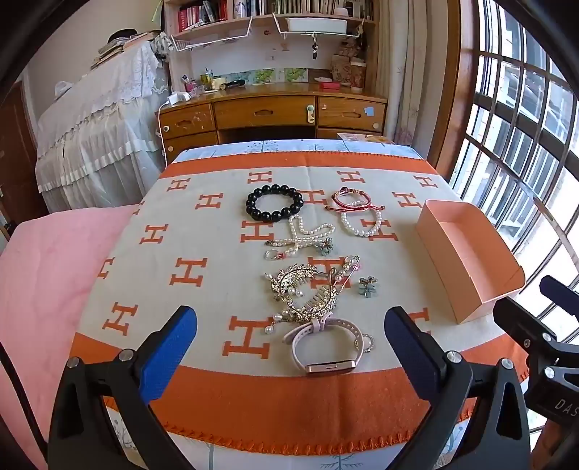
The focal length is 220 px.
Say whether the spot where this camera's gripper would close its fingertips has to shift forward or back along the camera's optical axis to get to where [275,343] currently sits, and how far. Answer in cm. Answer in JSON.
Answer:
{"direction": "forward", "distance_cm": 7.1}

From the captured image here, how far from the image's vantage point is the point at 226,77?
1156 millimetres

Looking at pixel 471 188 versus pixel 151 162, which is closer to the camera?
pixel 471 188

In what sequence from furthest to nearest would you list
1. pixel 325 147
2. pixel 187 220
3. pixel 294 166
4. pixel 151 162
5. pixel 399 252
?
pixel 151 162 → pixel 325 147 → pixel 294 166 → pixel 187 220 → pixel 399 252

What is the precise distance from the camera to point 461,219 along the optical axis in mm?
298

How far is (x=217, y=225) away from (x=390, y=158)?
420 millimetres

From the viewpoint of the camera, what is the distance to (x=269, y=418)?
0.151 meters

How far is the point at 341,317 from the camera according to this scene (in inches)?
8.55

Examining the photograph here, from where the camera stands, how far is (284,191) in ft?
1.185

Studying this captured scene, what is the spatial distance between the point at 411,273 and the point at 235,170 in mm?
375

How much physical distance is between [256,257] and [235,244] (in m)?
0.039

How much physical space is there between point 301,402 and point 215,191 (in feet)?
1.167

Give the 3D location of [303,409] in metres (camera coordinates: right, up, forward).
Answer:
(0.013, -0.143, 0.156)

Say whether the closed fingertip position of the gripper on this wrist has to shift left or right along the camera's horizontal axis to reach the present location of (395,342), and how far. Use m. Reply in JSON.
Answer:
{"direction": "right", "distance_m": 0.054}

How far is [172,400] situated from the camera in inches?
6.10

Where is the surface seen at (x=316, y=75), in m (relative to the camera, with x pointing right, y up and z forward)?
(0.185, 1.126, 1.152)

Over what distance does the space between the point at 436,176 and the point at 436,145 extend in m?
0.495

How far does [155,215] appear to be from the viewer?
346 millimetres

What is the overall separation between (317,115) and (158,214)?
877 millimetres

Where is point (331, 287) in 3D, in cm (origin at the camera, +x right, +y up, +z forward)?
(4.7, -4.6, 23.8)

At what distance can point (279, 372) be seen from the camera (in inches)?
7.15

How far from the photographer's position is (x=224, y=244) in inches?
11.49

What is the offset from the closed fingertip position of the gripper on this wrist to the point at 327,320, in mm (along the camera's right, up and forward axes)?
(38, -37, 73)

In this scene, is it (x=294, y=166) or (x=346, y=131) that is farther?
(x=346, y=131)

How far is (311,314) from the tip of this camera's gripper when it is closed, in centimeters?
9.5

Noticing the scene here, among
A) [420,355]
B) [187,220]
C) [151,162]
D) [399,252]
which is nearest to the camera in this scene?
[420,355]

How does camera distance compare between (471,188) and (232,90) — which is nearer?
(471,188)
